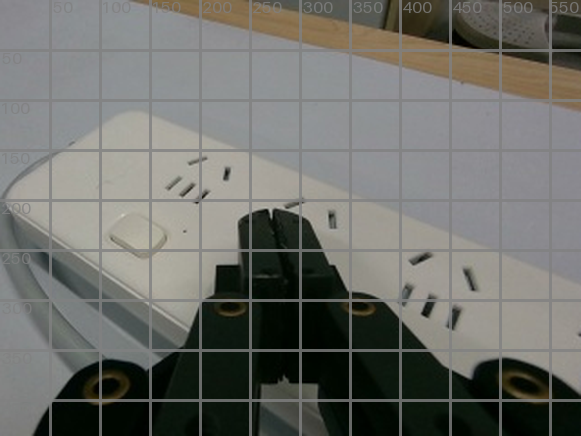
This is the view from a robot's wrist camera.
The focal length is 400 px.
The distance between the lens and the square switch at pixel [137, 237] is 12.3 centimeters.
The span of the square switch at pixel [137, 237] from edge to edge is 1.1 centimeters.
